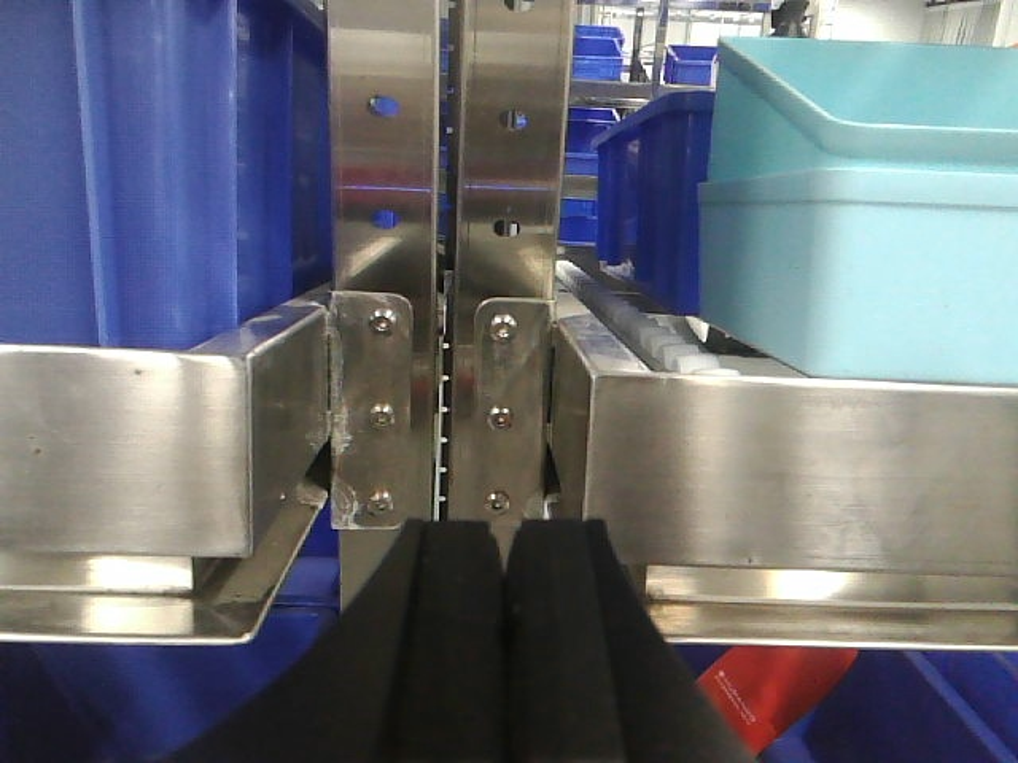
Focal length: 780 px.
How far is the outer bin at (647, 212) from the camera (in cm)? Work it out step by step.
Actual size ~ 16.1 cm
Opposite edges: (642, 288), (656, 101)
Size in pixels = sqrt((656 - 642)**2 + (288 - 101)**2) = 188 px
Depth = focal length * actual size / size in pixels = 780 * 16.1 / 188 = 66.8 cm
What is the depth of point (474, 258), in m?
0.374
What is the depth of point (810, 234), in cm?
33.3
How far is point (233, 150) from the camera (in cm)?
33.0
